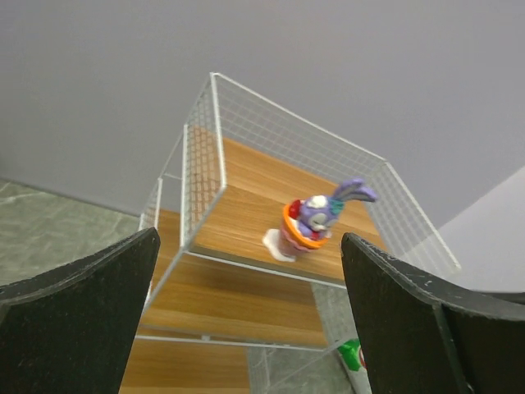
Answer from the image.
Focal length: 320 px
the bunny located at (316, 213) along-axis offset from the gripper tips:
8 cm.
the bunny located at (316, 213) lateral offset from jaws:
Right 5 cm.
